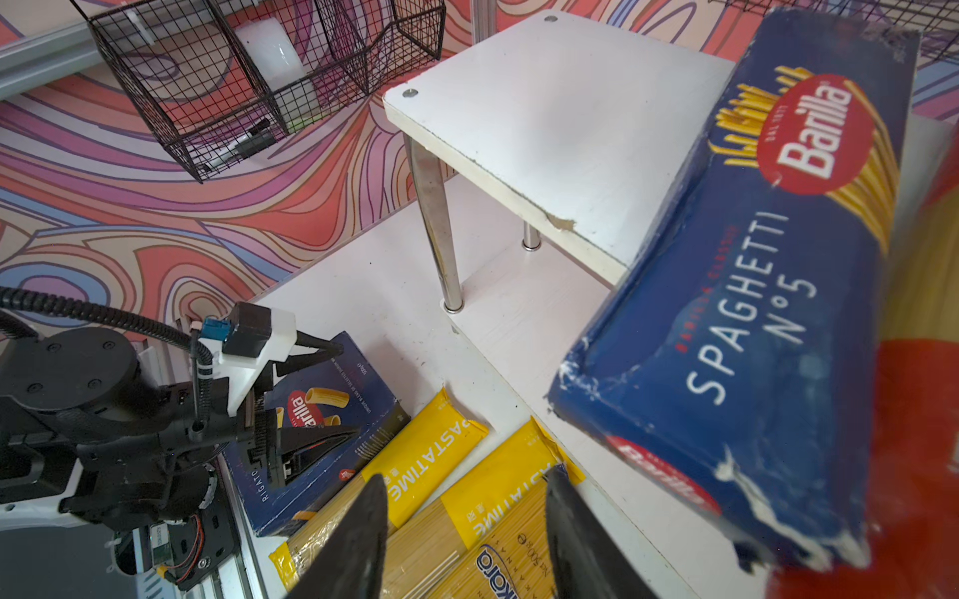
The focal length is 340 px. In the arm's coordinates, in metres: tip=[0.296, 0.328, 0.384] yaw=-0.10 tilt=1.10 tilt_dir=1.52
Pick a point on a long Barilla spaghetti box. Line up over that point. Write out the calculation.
Long Barilla spaghetti box: at (714, 375)
Spot straight below the gripper: (487, 539)
Offset right in the image ≈ 0.069 m
Offset up in the image ≈ 0.021 m
Image right, in the arm's axes = (cos(yaw), sin(yaw)) = (cos(-0.10), sin(-0.10)) = (0.995, -0.100)
Image up, in the arm's axes = (-sin(yaw), cos(yaw)) = (0.100, 0.995)
Move = offset right * image right + offset up * image up = 0.069 * (0.995, -0.100) + 0.021 * (0.100, 0.995) = (0.071, 0.014) m
Goal = tip + move = (0.296, 0.328) + (0.071, 0.014) = (0.367, 0.342) m
Distance to move = sqrt(0.071^2 + 0.014^2) = 0.072 m
Lined up before the move (within 0.02 m)? 0.072 >= 0.02, so no
